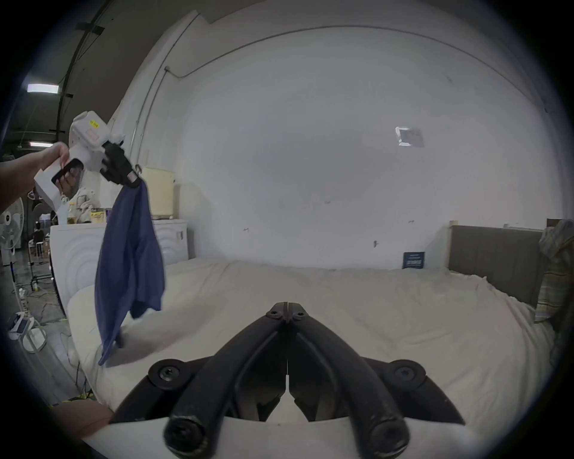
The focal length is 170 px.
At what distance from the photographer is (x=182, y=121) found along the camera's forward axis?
62.15 inches

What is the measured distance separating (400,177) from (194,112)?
2.220 m

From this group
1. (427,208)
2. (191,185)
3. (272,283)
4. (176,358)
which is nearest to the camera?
(176,358)

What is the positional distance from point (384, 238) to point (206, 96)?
7.669ft

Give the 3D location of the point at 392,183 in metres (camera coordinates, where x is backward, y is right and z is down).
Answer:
(-1.001, 0.734, -0.322)

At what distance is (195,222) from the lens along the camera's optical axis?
1.527 meters

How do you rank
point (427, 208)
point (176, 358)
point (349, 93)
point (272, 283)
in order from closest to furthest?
point (176, 358), point (272, 283), point (427, 208), point (349, 93)

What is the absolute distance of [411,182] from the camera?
956 millimetres

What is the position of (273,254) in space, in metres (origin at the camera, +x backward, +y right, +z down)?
(-1.282, -0.100, 0.187)

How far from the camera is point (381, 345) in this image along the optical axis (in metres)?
0.332

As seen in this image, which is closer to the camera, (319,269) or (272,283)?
(272,283)

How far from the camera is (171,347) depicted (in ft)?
1.007

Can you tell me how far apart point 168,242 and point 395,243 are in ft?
5.683

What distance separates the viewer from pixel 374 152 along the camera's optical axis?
1.024m

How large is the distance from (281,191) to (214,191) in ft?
2.129

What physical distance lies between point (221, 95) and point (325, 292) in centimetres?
206.8

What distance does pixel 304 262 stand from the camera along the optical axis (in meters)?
1.212

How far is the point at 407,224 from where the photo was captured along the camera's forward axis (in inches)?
38.71

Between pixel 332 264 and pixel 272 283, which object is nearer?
pixel 272 283

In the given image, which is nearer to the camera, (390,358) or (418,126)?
(390,358)

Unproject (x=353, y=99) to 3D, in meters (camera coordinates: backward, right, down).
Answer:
(-1.025, 0.531, -1.037)

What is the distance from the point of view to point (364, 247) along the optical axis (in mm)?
1083

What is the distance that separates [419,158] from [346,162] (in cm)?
57.1
